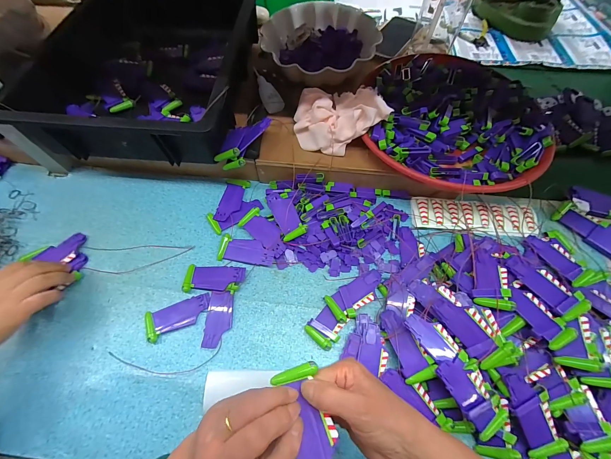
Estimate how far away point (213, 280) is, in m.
0.396
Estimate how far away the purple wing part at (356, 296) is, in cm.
38.7
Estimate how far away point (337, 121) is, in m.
0.396
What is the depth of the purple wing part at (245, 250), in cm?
42.1
